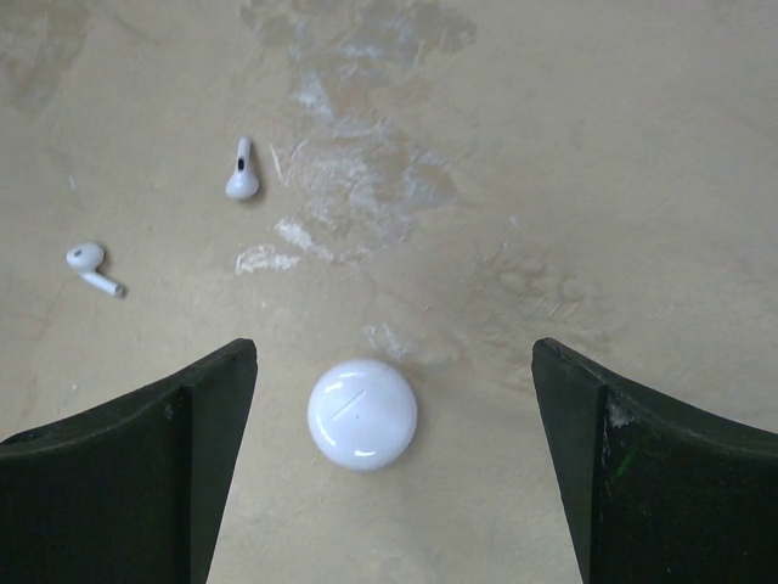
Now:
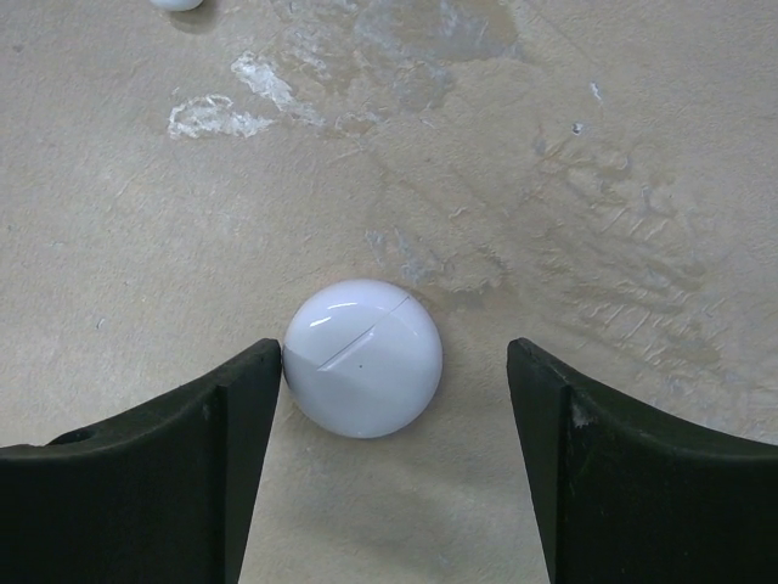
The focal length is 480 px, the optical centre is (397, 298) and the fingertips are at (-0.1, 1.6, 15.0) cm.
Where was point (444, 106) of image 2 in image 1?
[411, 239]
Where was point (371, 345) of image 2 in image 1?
[366, 400]
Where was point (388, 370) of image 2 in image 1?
[378, 418]
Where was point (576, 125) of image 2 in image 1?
[503, 244]
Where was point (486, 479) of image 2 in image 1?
[462, 506]
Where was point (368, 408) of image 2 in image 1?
[366, 445]
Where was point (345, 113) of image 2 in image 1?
[346, 250]
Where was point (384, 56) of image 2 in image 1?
[370, 211]
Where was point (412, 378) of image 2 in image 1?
[397, 424]
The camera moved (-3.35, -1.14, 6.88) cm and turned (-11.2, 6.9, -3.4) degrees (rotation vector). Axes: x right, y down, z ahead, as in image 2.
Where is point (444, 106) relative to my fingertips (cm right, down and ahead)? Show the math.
In image 1: (411, 239)
Lens distortion: small
Corrected for the turn = (411, 239) rotated by (11.2, -6.9, 3.4) degrees = (359, 139)
Shift in x = 359 − 444 = -85 px
Pixels from centre = 359 − 397 = -38 px
Depth = (focal length × move right − pixels from centre × move ahead) / shift = (480 × (-3.35) − (-38) × 6.88) / (-85) = (-1608 − (-261.44)) / (-85) = -1346.56 / (-85) = 15.8 cm
Right of the camera = (x − centre x) × depth / focal length = (444 − 397) × 15.8 / 480 = 1.5 cm
Down from the camera = (y − centre y) × depth / focal length = (106 − 298) × 15.8 / 480 = -6.3 cm
Offset = (right, down, depth) − fingertips = (1.5, -6.3, 15.8) − (-0.1, 1.6, 15.0) = (1.6, -7.9, 0.8) cm
If I closed now, would that point be between the fingertips? no
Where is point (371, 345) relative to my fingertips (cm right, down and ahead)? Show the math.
In image 1: (366, 400)
Lens distortion: small
Corrected for the turn = (366, 400) rotated by (11.2, -6.9, 3.4) degrees = (305, 302)
Shift in x = 305 − 371 = -66 px
Pixels from centre = 305 − 397 = -92 px
Depth = (focal length × move right − pixels from centre × move ahead) / shift = (480 × (-3.35) − (-92) × 6.88) / (-66) = (-1608 − (-632.96)) / (-66) = -975.04 / (-66) = 14.8 cm
Right of the camera = (x − centre x) × depth / focal length = (371 − 397) × 14.8 / 480 = -0.8 cm
Down from the camera = (y − centre y) × depth / focal length = (345 − 298) × 14.8 / 480 = 1.4 cm
Offset = (right, down, depth) − fingertips = (-0.8, 1.4, 14.8) − (-0.1, 1.6, 15.0) = (-0.7, -0.2, -0.2) cm
If I closed now, would that point be between the fingertips? yes
